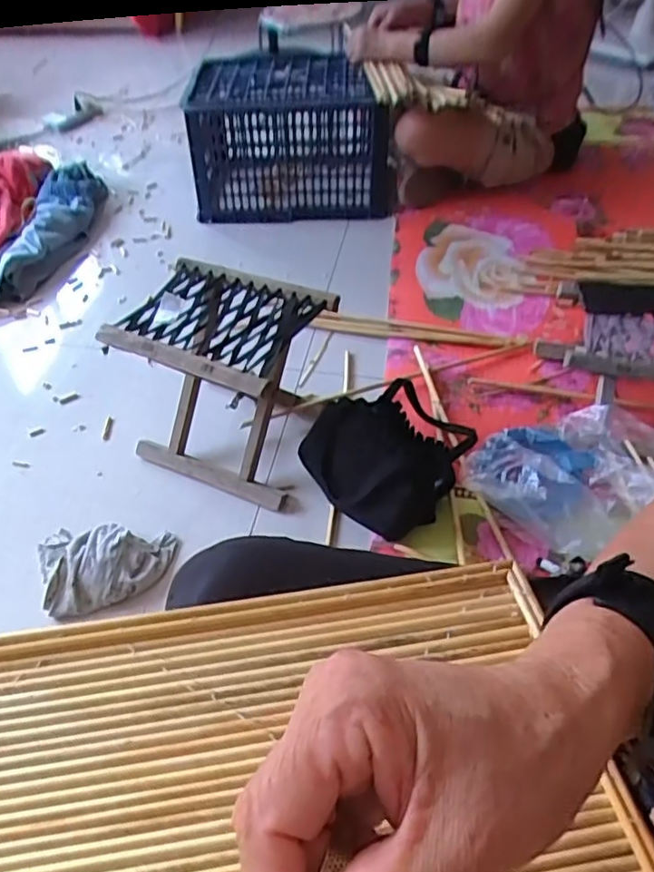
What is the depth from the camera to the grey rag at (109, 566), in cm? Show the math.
Opposite edges: (39, 564), (178, 550)
True span across the line of sight ≈ 19.9 cm
Span in the image = sqrt((178 - 39)^2 + (564 - 550)^2) = 140 px
Focal length ≈ 610 px
Depth = focal length * true span / span in the image = 610 * 19.9 / 140 = 86.7 cm
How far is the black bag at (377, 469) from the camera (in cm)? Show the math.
Opposite edges: (323, 408), (450, 491)
True span across the line of sight ≈ 22.8 cm
Span in the image = sqrt((450 - 323)^2 + (491 - 408)^2) = 152 px
Depth = focal length * true span / span in the image = 610 * 22.8 / 152 = 91.5 cm
